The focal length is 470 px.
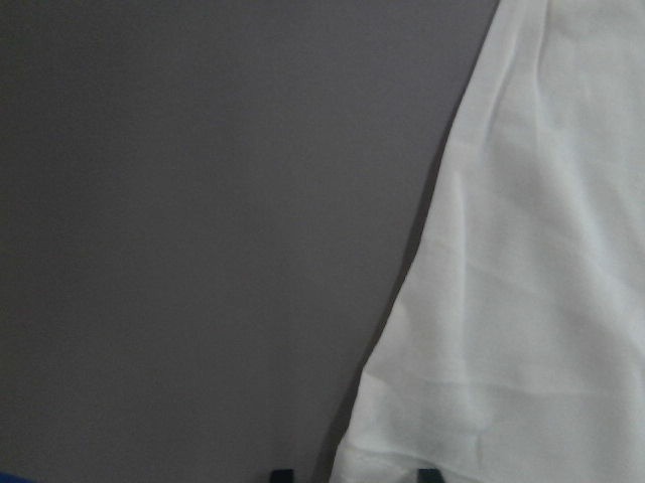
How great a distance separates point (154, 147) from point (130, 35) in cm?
3.6

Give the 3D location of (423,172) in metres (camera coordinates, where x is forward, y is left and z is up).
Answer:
(0.147, -0.032, 0.023)

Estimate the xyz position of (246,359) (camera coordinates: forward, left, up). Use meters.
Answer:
(0.151, 0.025, -0.037)

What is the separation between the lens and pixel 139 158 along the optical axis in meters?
0.15

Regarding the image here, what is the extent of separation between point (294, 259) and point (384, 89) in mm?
60

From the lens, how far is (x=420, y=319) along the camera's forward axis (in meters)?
0.15

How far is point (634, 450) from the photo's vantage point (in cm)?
14.9

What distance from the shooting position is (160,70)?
0.482ft

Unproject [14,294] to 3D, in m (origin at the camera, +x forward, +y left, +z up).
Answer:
(0.151, 0.100, -0.016)

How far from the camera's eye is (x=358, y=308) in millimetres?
149

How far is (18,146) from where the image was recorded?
149 millimetres

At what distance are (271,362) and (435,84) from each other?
0.335ft

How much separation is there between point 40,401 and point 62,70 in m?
0.11

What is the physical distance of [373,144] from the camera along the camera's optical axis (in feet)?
0.48

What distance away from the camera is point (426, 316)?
14.8 centimetres

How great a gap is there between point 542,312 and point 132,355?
13.1cm

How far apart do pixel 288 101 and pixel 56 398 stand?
4.82 inches

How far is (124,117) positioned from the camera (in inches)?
5.82
